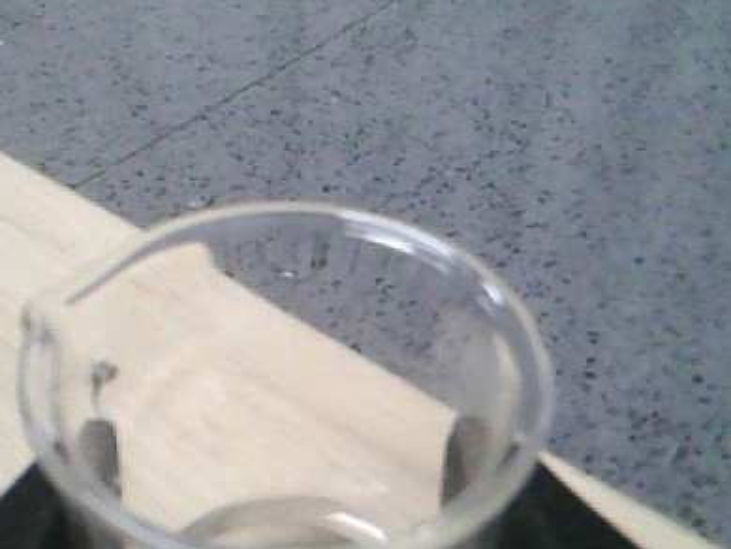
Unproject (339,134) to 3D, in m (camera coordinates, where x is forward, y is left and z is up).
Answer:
(0.269, 0.008, 0.041)

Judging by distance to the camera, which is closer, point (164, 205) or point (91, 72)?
point (164, 205)

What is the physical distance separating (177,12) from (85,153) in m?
0.10

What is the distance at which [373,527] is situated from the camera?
109 millimetres

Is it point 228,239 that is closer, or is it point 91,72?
point 228,239

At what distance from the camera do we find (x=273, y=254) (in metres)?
0.08

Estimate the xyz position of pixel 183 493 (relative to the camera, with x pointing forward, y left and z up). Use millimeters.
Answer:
(108, 21, -26)

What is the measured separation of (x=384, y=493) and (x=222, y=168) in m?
0.16

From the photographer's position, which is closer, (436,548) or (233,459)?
(436,548)

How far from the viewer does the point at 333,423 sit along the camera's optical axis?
0.11 m

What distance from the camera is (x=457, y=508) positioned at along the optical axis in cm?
10.0

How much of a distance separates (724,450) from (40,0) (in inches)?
11.33

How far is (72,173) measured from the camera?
25.3cm

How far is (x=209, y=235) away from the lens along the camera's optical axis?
77 mm

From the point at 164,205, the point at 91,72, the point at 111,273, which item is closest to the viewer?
the point at 111,273

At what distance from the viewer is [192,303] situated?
3.60 inches

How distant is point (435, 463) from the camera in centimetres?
11.1

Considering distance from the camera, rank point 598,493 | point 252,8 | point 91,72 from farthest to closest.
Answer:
point 252,8 > point 91,72 > point 598,493

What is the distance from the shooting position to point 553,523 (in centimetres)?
9.0

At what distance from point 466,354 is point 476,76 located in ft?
0.66

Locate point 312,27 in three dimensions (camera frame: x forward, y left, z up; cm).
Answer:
(32.4, 1.9, 8.8)

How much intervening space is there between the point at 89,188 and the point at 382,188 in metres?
0.08

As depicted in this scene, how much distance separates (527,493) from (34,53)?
0.889ft
